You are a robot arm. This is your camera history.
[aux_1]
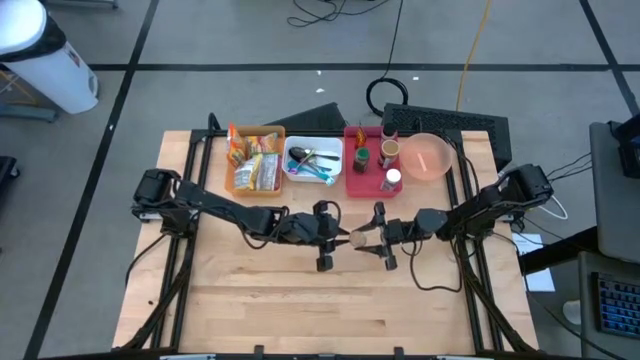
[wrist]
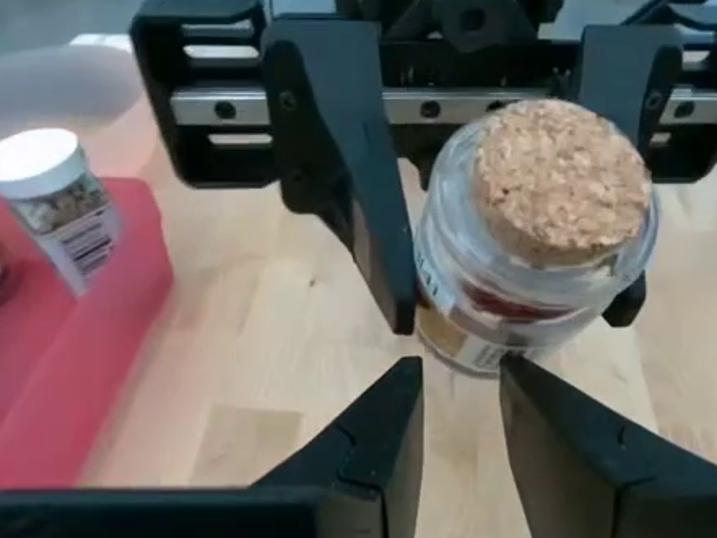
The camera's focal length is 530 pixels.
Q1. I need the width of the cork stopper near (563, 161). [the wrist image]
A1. About 2.8 centimetres.

